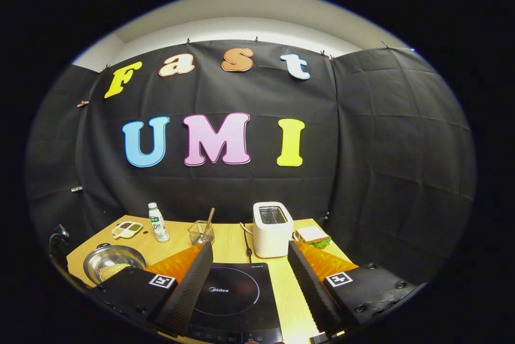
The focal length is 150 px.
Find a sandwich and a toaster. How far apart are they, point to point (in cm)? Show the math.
Sandwich: pixel (311, 235), depth ≈ 52.7 cm
Toaster: pixel (273, 222), depth ≈ 48.3 cm
Difference across the image ≈ 19.0 cm
Depth difference = 52.7 - 48.3 = 4.4 cm
Total distance = √(difference across the image² + depth difference²) = √(19.0² + 4.4²) = 19.5 cm
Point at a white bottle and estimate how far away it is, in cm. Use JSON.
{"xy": [156, 218], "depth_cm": 52.6}
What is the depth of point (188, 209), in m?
0.869
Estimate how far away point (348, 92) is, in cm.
76.1
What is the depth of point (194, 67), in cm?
70.1
